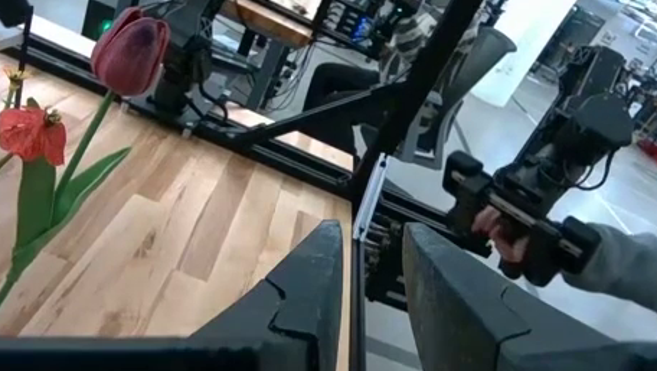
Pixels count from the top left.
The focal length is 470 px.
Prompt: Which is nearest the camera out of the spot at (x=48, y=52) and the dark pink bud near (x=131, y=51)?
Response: the dark pink bud near (x=131, y=51)

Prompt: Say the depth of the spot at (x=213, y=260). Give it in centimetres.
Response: Roughly 58.5 centimetres.

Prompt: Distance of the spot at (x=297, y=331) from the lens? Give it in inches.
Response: 2.4 inches, roughly.

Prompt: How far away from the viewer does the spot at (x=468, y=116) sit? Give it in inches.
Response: Looks like 192.6 inches.

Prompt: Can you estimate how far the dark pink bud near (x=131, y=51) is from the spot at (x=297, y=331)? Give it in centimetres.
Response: Just about 24.2 centimetres.

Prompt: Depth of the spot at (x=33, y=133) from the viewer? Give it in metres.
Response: It's roughly 0.213 metres from the lens.

